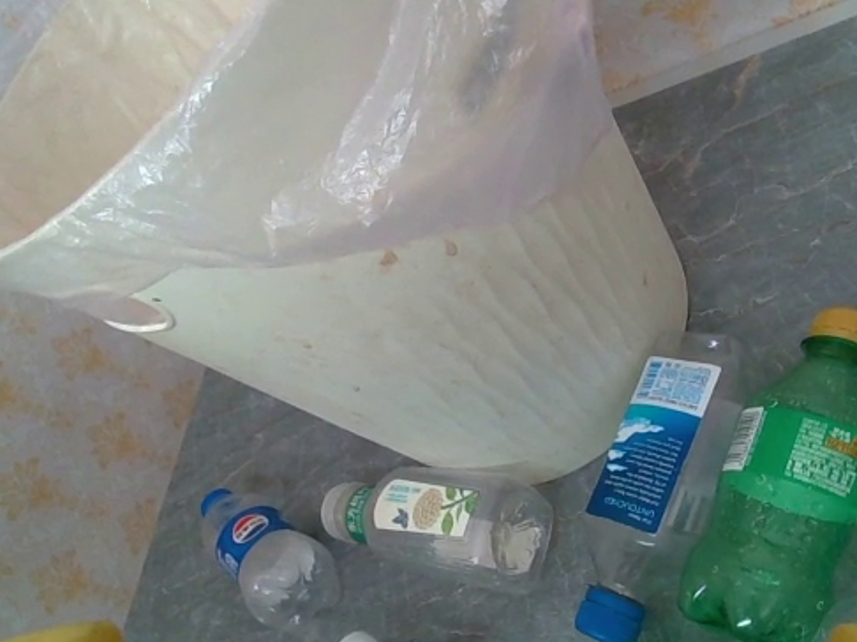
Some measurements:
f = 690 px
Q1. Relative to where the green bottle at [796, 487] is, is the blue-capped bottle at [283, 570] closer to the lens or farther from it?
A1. farther

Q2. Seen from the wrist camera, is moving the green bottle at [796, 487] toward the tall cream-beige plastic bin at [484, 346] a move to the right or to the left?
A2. left

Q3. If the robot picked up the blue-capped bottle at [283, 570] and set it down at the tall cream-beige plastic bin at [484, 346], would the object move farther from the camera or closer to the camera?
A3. closer

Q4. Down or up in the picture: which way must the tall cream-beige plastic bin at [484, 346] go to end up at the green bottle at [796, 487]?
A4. down

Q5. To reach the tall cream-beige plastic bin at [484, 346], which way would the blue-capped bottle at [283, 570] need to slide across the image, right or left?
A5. right

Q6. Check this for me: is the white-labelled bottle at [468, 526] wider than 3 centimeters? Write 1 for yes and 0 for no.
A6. 1

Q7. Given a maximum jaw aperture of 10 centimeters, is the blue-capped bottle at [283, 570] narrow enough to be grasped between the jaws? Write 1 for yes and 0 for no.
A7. 1

